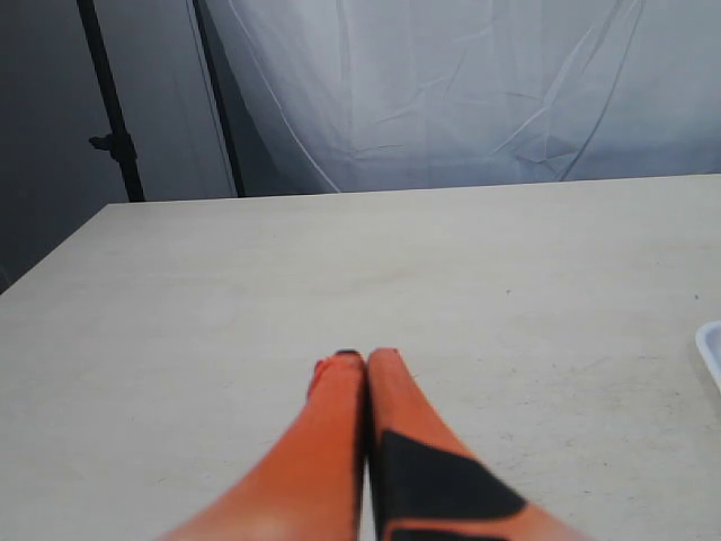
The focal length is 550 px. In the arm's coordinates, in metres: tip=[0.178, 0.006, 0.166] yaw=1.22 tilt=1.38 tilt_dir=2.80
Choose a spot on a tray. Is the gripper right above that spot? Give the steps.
Tray: at (712, 344)
Spot straight below the gripper: below the image
Offset right in the image: about 0.248 m
Offset up in the image: about 0.226 m
Image right, in the arm's axes = (cos(yaw), sin(yaw)) = (cos(1.22), sin(1.22)) = (0.344, 0.939)
Image up, in the arm's axes = (-sin(yaw), cos(yaw)) = (-0.939, 0.344)
Move = offset right * image right + offset up * image up = 0.248 * (0.344, 0.939) + 0.226 * (-0.939, 0.344) = (-0.127, 0.311) m
New position = tip + move = (0.178, 0.006) + (-0.127, 0.311) = (0.051, 0.317) m
Distance to move = sqrt((-0.127)^2 + 0.311^2) = 0.336 m
Lined up (within 0.02 m)? 0.336 >= 0.02, so no
